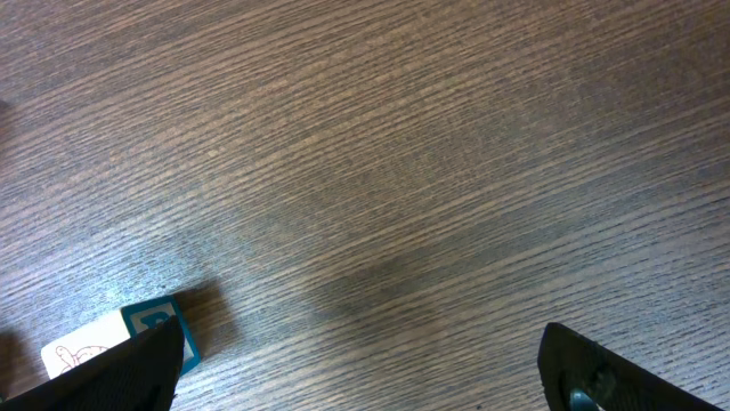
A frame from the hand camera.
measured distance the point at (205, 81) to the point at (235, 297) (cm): 8.9
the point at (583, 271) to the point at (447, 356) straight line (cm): 5.9
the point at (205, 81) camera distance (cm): 15.3
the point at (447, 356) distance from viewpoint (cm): 13.6
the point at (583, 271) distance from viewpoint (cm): 13.5
